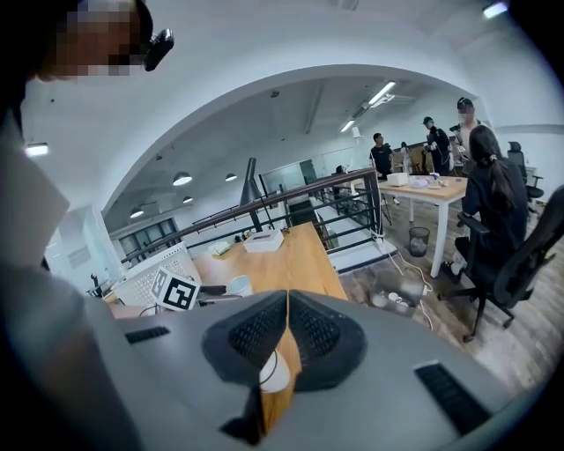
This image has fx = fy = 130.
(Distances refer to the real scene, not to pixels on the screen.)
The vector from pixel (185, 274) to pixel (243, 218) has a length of 5.67m.
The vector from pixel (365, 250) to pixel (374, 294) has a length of 0.62m.
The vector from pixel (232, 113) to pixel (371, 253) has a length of 4.09m.
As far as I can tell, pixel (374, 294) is 0.92m from the camera.
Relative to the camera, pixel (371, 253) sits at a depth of 1.37m.
